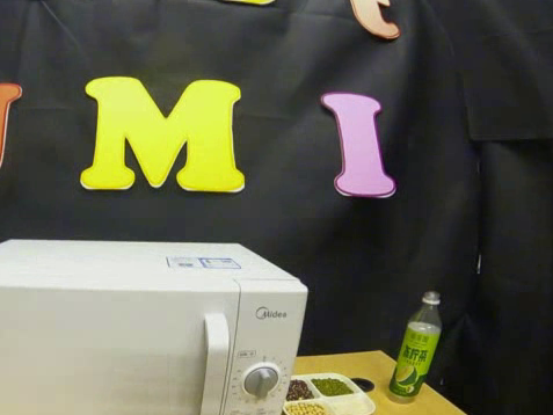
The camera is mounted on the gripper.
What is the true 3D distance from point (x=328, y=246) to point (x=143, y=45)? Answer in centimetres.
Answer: Point (x=328, y=246) and point (x=143, y=45) sit about 65.0 centimetres from each other.
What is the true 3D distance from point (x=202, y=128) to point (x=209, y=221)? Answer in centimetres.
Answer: Point (x=202, y=128) and point (x=209, y=221) sit about 22.4 centimetres from each other.
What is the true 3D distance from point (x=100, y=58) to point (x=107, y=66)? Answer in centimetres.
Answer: Point (x=100, y=58) and point (x=107, y=66) sit about 3.0 centimetres from each other.
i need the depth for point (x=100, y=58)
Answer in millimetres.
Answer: Looking through the camera, point (x=100, y=58) is about 691 millimetres away.
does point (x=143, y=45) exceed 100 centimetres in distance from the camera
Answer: No
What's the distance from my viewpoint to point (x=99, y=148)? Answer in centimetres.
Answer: Point (x=99, y=148) appears at a camera distance of 67.4 centimetres.
